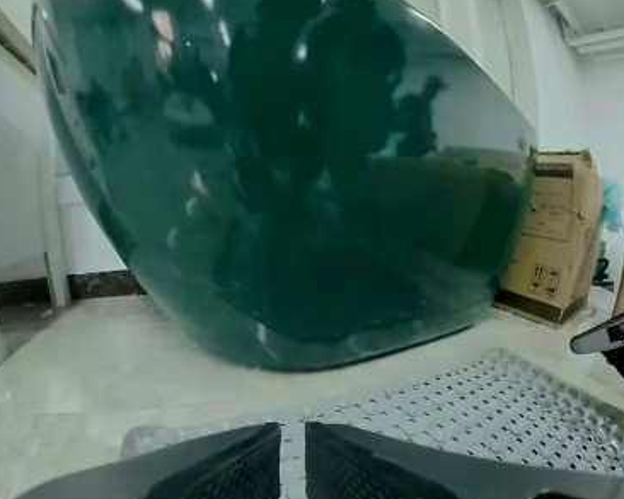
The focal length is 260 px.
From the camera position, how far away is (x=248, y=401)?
0.33 meters

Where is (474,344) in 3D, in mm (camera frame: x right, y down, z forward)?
(399, 217, 541)

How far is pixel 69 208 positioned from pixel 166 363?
2.252ft

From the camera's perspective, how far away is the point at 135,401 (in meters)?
0.29

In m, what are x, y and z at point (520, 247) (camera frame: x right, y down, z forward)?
(0.713, -0.029, 0.763)

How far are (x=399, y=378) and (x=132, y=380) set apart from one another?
0.47m

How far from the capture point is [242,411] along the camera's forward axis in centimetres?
30.9

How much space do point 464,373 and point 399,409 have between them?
171mm

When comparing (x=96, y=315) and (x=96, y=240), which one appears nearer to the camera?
(x=96, y=315)

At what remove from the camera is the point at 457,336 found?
1.911 ft

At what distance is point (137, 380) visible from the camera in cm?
33.9

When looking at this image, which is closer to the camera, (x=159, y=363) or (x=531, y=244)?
(x=159, y=363)

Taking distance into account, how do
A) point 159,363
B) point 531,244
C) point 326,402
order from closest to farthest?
point 326,402
point 159,363
point 531,244

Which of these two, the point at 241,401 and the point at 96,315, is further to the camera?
the point at 96,315

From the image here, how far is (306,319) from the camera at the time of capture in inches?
14.57

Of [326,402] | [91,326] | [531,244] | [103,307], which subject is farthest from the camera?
[531,244]

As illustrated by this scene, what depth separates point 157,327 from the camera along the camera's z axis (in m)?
0.54

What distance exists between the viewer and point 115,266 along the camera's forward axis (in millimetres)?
739

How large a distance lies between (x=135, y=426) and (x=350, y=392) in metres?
0.32

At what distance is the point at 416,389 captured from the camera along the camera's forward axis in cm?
35.6

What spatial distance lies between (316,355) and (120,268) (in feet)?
2.49

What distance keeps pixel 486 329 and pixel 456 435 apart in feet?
1.58

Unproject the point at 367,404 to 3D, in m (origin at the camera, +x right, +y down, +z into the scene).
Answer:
(0.083, 0.219, 0.322)
